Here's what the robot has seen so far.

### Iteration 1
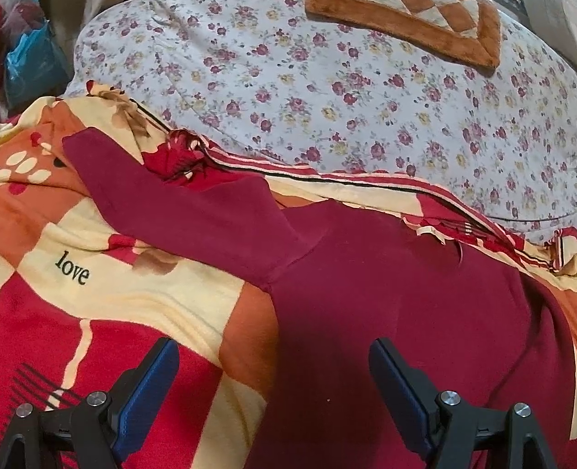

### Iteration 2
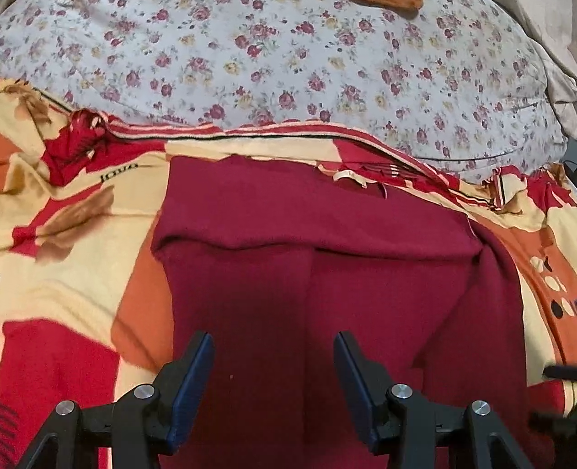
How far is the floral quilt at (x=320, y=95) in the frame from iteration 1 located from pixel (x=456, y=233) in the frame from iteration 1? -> My estimate is 0.33 metres.

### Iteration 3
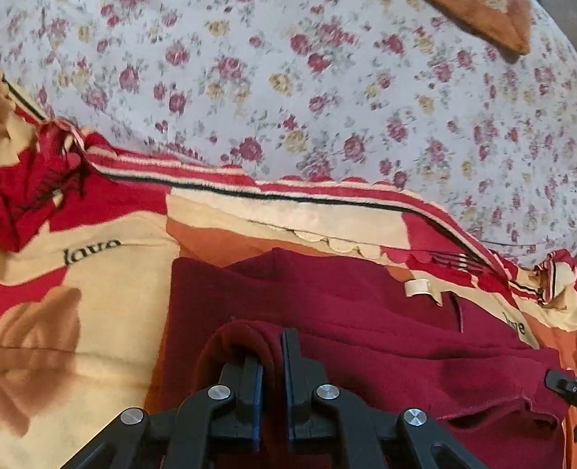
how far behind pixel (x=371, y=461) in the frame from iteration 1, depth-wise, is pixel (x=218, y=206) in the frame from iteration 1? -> Approximately 0.19 metres.
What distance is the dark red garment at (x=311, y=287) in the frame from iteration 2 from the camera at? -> Estimated at 0.21 metres.

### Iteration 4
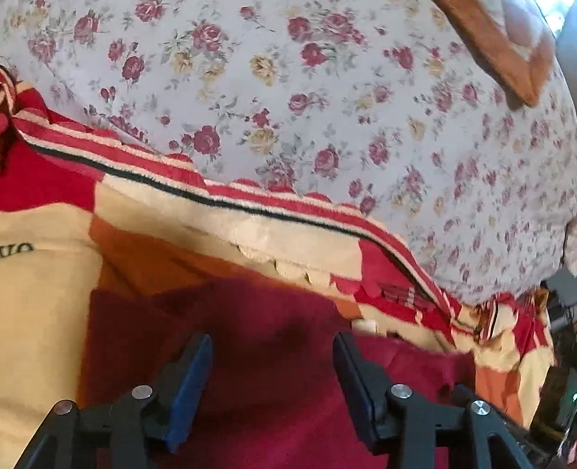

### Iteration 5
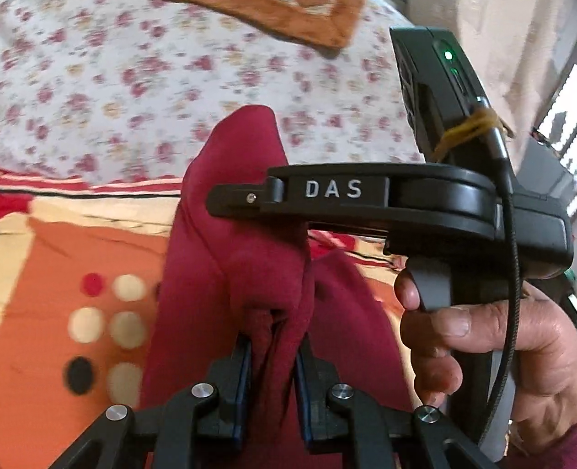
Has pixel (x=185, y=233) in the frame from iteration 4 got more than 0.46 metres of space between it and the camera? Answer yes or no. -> no
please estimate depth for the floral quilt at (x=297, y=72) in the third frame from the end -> The depth is 0.26 metres.
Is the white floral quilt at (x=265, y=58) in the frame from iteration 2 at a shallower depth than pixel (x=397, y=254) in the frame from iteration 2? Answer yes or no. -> no
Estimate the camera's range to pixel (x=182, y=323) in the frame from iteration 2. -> I'd estimate 0.16 metres.
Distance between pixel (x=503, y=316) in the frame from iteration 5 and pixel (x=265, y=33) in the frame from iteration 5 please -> ~0.47 metres
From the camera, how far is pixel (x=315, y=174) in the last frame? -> It's roughly 0.08 metres from the lens.
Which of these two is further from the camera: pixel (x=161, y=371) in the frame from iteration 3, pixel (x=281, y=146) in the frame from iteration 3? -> Farther: pixel (x=281, y=146) in the frame from iteration 3
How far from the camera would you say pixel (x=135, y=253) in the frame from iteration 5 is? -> It's roughly 0.28 metres from the lens.
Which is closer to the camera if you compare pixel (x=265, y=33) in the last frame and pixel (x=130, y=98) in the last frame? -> Looks like pixel (x=130, y=98) in the last frame.
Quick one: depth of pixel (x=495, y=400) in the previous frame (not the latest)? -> I'd estimate 0.35 metres.
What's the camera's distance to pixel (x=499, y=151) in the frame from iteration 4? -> 0.33 metres.
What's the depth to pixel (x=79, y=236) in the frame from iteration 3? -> Estimated at 0.19 metres.
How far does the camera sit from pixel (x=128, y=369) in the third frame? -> Close to 0.13 metres.
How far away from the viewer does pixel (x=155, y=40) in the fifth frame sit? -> It's about 0.30 metres away.
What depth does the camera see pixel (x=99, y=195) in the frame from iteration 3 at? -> Close to 0.23 metres.
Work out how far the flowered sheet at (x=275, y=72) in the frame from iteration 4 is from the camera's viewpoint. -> About 0.21 metres.
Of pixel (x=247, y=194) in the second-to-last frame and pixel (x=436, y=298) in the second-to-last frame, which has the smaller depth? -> Pixel (x=247, y=194) in the second-to-last frame, I think.
